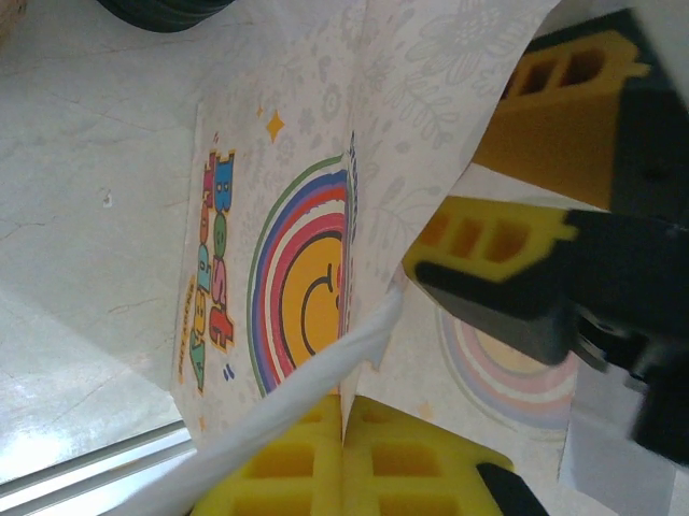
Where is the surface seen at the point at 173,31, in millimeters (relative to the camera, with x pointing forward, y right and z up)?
(272, -107, 148)

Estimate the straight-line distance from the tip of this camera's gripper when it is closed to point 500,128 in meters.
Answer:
0.091

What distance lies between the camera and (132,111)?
0.881ft

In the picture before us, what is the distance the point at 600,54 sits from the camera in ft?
0.328

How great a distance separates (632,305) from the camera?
7.1 centimetres

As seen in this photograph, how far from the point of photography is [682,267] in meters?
0.069

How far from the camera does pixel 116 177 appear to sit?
26.8 cm

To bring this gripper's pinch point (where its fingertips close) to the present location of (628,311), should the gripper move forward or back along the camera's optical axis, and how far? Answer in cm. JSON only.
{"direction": "back", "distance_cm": 2.1}

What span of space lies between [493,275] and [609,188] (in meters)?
0.060

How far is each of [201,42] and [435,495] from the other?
1.016 ft

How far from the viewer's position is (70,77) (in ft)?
0.815

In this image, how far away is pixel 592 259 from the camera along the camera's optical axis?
0.078 meters

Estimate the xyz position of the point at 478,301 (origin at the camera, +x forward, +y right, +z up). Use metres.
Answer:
(0.093, 0.031, -0.009)

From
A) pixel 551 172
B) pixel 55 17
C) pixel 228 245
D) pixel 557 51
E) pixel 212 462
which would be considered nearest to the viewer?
pixel 212 462

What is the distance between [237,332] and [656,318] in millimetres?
158

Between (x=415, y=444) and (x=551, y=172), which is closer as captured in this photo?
(x=415, y=444)

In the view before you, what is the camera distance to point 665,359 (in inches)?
3.15

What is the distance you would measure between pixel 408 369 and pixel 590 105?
353 mm

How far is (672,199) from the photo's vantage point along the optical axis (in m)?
0.114

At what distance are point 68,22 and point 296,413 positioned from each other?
28.2 centimetres

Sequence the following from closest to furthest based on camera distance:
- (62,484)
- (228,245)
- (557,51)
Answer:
(557,51) < (228,245) < (62,484)

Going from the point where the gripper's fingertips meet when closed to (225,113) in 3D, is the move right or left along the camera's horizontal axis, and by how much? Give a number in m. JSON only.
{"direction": "left", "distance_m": 0.067}

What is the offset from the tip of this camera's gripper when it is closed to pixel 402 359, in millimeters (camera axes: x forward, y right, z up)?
(326, 62, -64)

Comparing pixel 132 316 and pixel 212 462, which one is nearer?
pixel 212 462

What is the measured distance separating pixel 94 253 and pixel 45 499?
162mm

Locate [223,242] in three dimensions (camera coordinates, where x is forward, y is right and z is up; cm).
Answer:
(21.9, -6.0, 0.9)
